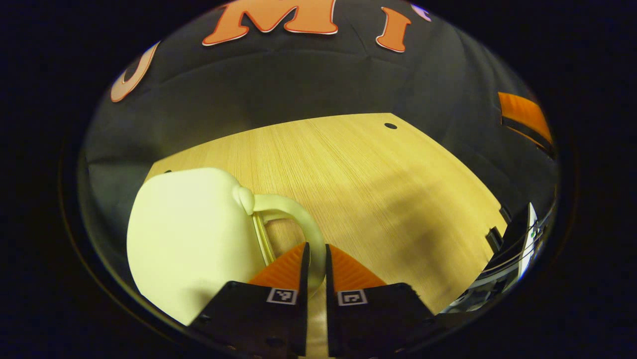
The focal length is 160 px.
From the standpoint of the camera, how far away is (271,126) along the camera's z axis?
1.836ft

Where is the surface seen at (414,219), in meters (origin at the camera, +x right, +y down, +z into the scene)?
(0.209, 0.092, 0.292)

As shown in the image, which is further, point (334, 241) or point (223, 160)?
point (223, 160)

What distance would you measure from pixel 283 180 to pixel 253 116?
0.290 meters

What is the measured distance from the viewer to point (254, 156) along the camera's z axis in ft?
1.477

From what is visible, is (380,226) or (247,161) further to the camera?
(247,161)

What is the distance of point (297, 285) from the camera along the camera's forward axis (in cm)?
7.7

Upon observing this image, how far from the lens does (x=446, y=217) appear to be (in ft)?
0.936

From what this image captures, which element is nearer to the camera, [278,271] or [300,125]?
[278,271]

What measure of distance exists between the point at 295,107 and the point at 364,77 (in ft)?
1.000

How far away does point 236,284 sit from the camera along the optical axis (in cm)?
6.5

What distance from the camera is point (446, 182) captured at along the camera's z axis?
0.366 m

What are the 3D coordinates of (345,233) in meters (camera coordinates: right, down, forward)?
(0.050, 0.108, 0.280)

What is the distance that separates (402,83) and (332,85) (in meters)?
0.286

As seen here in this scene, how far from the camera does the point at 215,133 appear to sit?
44.2 centimetres

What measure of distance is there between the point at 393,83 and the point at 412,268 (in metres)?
0.675

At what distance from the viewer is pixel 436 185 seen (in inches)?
14.17

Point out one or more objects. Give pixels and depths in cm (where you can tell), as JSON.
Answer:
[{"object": "cream suitcase", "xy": [191, 239]}, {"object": "desk", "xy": [358, 169], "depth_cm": 41.0}]
